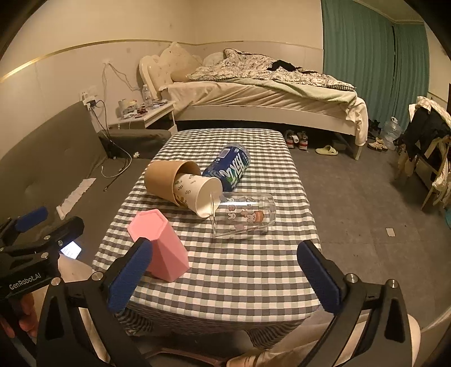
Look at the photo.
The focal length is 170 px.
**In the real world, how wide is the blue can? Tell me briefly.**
In reality, the blue can is 6.2 cm wide.

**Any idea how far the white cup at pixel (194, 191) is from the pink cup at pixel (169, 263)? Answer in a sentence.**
The real-world distance between the white cup at pixel (194, 191) and the pink cup at pixel (169, 263) is approximately 12.0 cm.

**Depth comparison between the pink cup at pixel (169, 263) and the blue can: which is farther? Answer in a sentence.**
Of the pink cup at pixel (169, 263) and the blue can, the camera is farther from the blue can.

